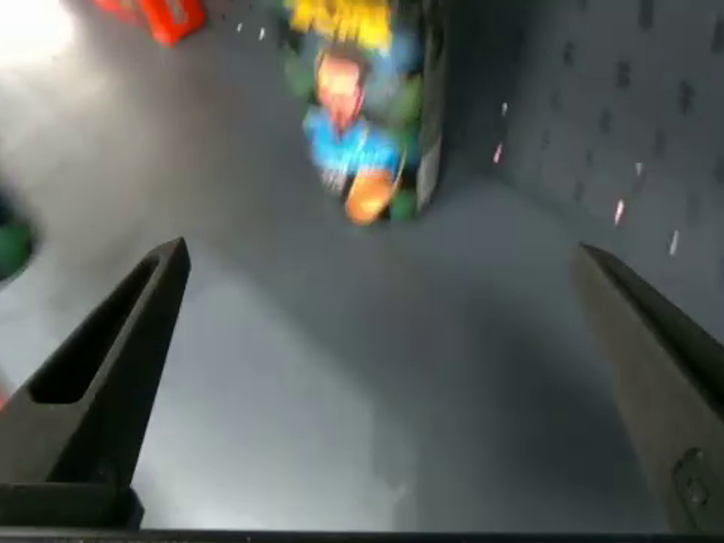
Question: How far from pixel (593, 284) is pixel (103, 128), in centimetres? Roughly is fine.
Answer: Straight line: 42cm.

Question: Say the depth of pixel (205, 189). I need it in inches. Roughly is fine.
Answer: Pixel (205, 189) sits about 14in away.

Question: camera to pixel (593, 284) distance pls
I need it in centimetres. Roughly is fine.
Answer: Its depth is about 11cm.

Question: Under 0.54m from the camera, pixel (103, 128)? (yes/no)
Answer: yes

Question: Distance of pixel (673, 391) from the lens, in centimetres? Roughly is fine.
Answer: Estimated at 9cm.

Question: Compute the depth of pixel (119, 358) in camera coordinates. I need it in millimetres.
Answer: Estimated at 84mm.

